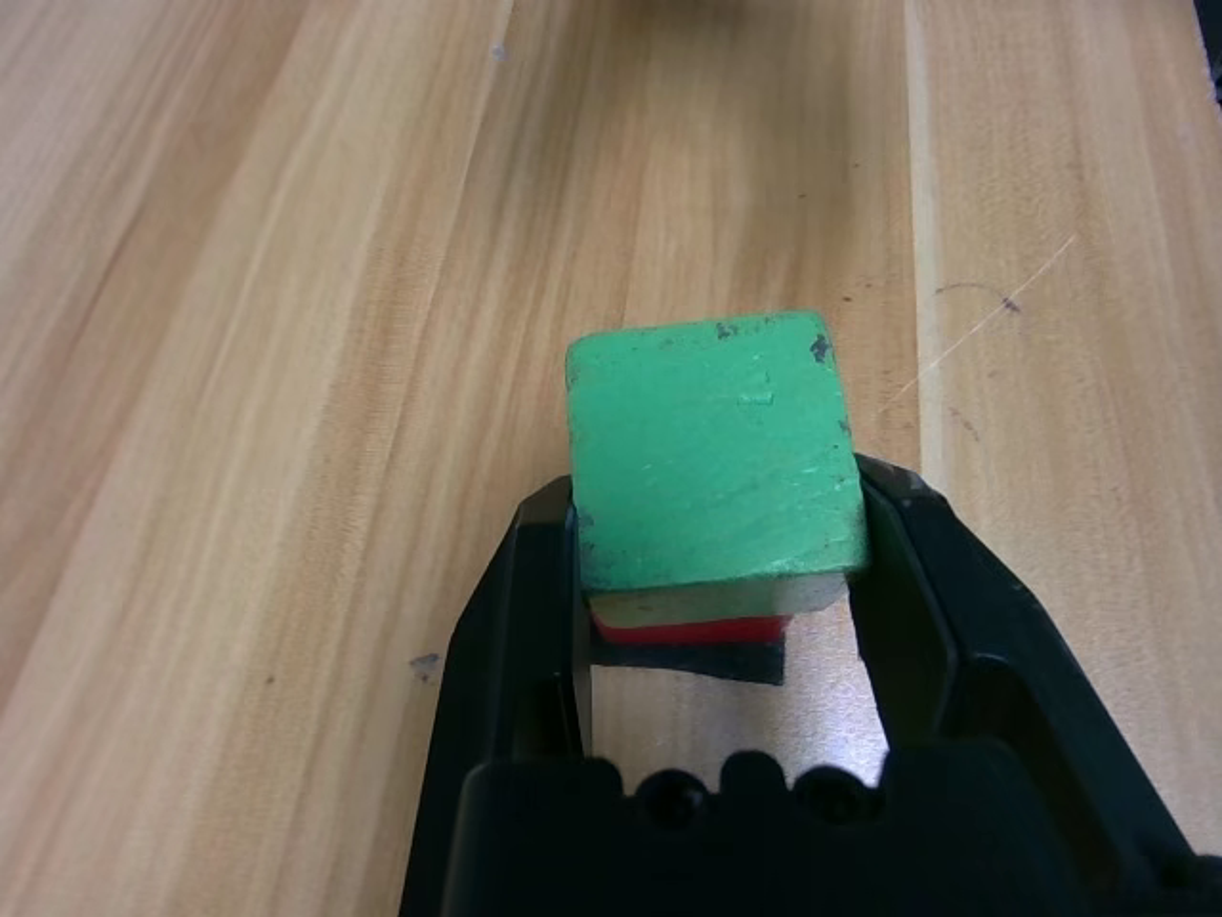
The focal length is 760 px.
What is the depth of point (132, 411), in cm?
21.5
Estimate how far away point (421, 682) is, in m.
0.180
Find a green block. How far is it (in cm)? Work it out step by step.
Location: (715, 469)
Endpoints: (574, 486), (853, 455)
Span in the image = √((853 - 574)² + (486 - 455)²) = 281 px
True span ≈ 4.2 cm
Distance = focal length · true span / span in the image = 760 · 4.2 / 281 = 11.4 cm
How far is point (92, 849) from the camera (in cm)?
17.0
